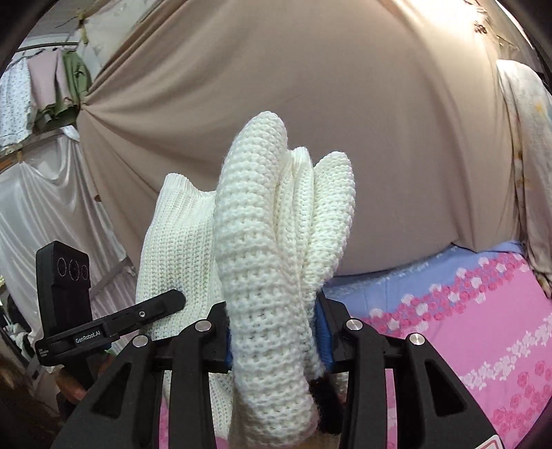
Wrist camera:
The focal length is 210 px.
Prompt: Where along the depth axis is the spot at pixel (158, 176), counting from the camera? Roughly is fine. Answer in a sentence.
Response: I'd estimate 617 mm.

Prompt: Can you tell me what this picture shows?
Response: A black gripper holds up a bunched white knitted garment in front of a beige draped cloth, with a pink and blue floral fabric to the right and more clothes hanging on the left.

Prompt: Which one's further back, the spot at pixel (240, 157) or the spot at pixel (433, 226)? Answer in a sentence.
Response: The spot at pixel (433, 226) is the more distant one.

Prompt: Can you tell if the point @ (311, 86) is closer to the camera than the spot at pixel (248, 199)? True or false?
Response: False

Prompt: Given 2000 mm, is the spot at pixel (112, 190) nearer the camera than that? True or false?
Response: True

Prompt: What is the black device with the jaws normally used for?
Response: Gripping and picking up objects.

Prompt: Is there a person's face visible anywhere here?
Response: No, no face is visible.

